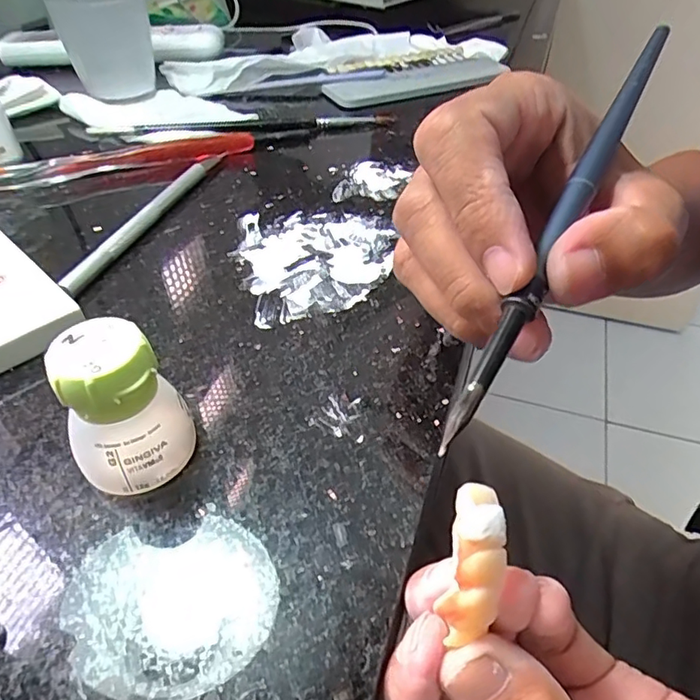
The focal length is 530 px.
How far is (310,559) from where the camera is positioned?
0.453 ft

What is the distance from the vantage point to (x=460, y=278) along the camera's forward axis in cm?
13.9

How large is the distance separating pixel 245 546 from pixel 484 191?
0.109 m

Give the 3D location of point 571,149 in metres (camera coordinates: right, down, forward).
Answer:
(0.066, -0.059, 0.157)

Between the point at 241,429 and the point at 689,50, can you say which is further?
the point at 689,50

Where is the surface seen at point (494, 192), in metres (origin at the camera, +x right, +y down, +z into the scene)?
(0.035, -0.038, 0.127)

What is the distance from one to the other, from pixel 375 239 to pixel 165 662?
0.185m

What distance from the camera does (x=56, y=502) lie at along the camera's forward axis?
15.0 centimetres

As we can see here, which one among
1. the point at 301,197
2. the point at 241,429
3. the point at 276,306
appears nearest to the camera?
the point at 241,429

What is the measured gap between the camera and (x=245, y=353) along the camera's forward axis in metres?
0.194

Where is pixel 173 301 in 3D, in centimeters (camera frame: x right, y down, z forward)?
(-7.2, -2.0, 21.5)

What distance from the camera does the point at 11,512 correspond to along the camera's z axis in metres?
0.148

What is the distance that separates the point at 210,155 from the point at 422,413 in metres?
0.215

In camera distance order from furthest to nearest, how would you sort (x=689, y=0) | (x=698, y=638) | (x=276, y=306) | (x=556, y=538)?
(x=689, y=0)
(x=556, y=538)
(x=698, y=638)
(x=276, y=306)

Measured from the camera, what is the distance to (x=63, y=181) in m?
0.292

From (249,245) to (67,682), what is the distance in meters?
0.178

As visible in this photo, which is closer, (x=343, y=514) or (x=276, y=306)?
(x=343, y=514)

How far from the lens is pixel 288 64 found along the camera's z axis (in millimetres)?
422

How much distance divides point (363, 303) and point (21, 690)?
15.7cm

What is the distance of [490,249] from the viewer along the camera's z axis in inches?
5.08

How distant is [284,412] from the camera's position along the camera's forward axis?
0.569 feet

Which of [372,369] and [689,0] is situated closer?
[372,369]

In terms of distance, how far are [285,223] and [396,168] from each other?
83 mm
